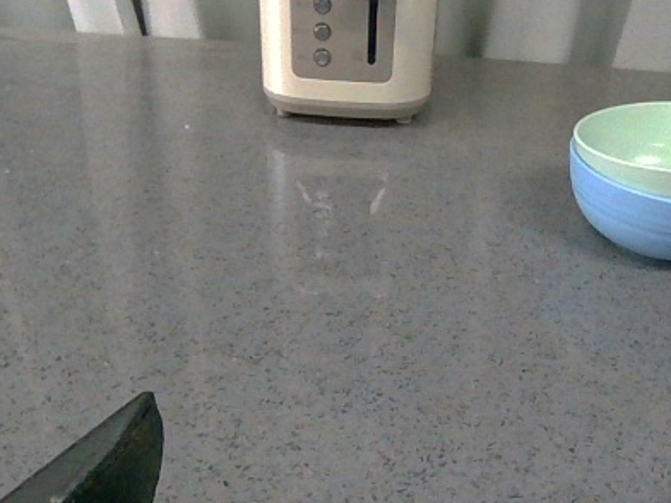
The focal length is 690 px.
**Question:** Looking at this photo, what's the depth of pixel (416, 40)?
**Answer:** Measured from the camera, pixel (416, 40) is 553 millimetres away.

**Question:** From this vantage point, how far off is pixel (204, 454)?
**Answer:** Relative to the camera, pixel (204, 454) sits at a depth of 284 millimetres.

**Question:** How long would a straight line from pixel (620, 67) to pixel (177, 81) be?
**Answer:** The vector from pixel (620, 67) to pixel (177, 81) has a length of 503 millimetres.

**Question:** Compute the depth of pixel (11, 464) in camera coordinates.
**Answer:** The depth of pixel (11, 464) is 280 millimetres.

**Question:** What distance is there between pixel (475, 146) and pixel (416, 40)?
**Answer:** Straight-line distance, pixel (475, 146) to pixel (416, 40): 100 millimetres.

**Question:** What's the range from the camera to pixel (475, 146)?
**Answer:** The z-distance from the camera to pixel (475, 146) is 579 millimetres.

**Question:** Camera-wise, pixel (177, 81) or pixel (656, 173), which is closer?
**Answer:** Between pixel (177, 81) and pixel (656, 173), the one more in the foreground is pixel (656, 173).

